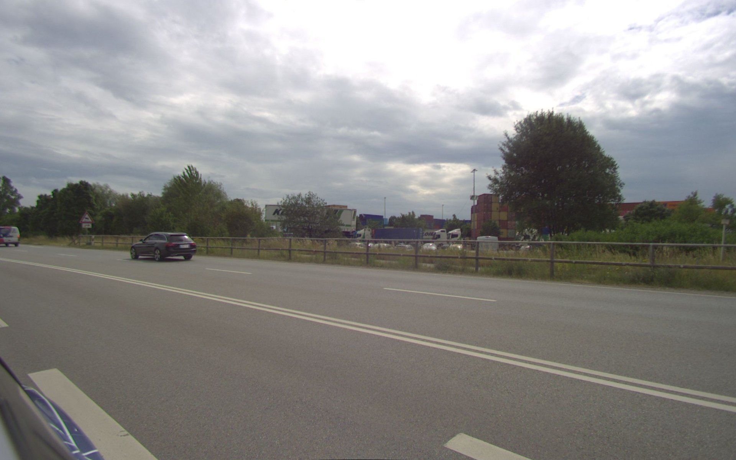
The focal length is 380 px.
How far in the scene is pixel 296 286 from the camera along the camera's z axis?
10658 mm

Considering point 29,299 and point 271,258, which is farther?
point 271,258

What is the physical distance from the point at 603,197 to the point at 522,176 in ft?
20.7

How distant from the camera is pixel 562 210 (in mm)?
31961

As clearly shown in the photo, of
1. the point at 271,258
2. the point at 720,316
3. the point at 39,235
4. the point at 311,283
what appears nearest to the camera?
the point at 720,316

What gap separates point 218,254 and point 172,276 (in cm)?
1145

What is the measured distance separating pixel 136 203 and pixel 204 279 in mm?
59309

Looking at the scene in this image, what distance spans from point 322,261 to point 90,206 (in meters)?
51.3

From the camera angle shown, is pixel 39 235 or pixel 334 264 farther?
pixel 39 235

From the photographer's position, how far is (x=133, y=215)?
62.3 metres

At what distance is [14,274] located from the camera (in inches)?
548

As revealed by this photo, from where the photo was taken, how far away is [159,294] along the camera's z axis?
9217 millimetres

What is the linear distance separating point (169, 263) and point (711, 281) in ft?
67.8

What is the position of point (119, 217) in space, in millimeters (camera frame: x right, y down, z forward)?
(-41852, -1874, 65861)

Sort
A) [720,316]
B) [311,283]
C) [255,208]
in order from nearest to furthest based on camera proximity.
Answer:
1. [720,316]
2. [311,283]
3. [255,208]

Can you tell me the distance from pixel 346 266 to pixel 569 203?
2310 cm

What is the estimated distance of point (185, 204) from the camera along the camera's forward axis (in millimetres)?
43912

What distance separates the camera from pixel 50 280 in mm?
12125

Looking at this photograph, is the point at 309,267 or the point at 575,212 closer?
the point at 309,267

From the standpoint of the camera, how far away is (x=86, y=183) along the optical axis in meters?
53.8

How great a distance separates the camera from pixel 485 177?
3596 centimetres

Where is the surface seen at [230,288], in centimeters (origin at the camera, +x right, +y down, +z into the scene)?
(-350, 155, 1019)

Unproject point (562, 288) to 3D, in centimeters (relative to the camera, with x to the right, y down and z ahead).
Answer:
(516, 148, 983)
